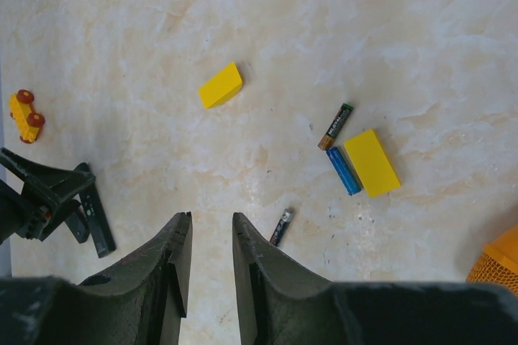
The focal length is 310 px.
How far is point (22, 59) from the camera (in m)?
0.636
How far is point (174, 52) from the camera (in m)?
0.380
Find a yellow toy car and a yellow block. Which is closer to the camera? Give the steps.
Yellow toy car: at (28, 118), depth ~ 57.5 cm
Yellow block: at (369, 159), depth ~ 24.4 cm
Compare the depths: 24.4 < 57.5
Answer: yellow block
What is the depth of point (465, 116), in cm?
21.7
